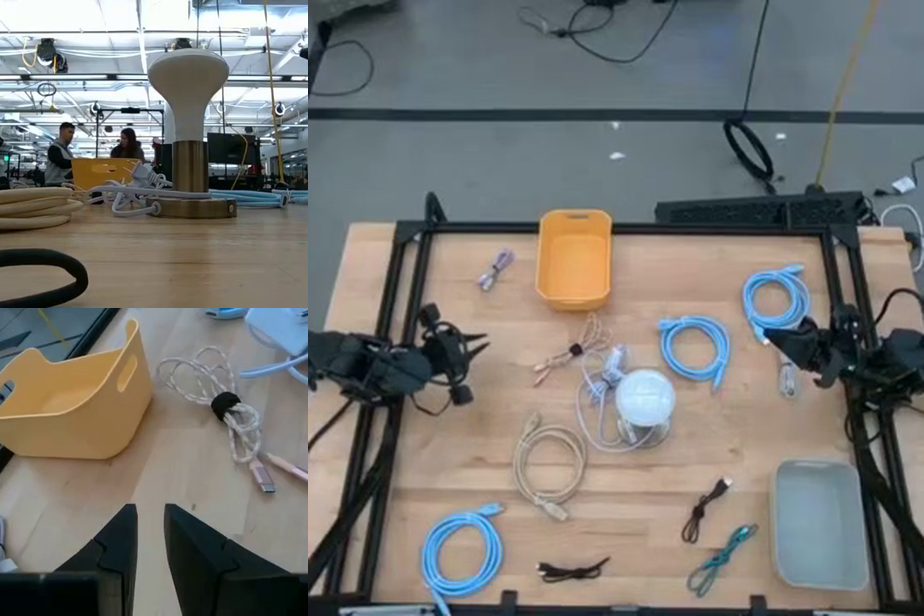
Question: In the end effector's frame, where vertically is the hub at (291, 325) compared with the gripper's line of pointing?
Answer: 0.087 metres up

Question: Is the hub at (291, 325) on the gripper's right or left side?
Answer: Right

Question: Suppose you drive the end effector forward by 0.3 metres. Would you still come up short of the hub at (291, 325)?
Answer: No

